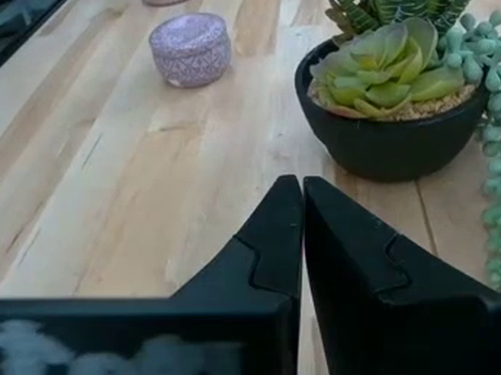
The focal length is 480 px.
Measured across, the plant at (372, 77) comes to 58 millimetres.
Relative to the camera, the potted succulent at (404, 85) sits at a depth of 220 millimetres.
